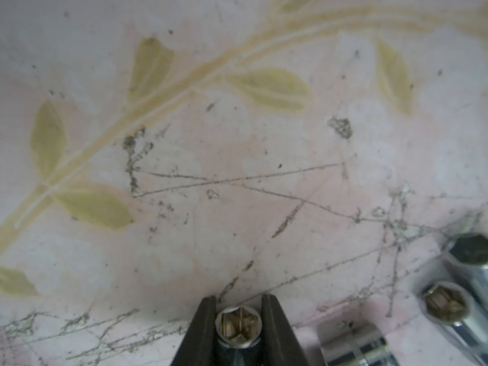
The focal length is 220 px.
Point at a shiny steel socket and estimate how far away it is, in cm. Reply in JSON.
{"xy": [450, 307], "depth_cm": 8.6}
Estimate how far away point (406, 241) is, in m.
0.092
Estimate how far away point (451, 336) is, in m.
0.086
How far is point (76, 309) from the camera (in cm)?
9.6
